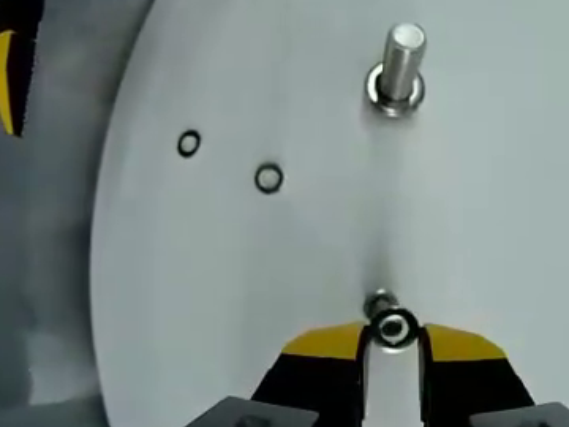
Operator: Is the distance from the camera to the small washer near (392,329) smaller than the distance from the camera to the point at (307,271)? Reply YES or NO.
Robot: YES
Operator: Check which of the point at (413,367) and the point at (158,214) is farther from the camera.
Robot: the point at (158,214)
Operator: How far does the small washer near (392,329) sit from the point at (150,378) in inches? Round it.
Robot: 7 in
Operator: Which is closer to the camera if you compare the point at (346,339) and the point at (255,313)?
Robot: the point at (346,339)
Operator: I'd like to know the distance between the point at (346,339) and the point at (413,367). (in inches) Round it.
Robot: 4 in
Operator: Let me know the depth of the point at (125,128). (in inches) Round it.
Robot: 9 in
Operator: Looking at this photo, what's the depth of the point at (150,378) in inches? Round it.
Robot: 8 in
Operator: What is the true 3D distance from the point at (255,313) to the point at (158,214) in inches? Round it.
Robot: 4 in
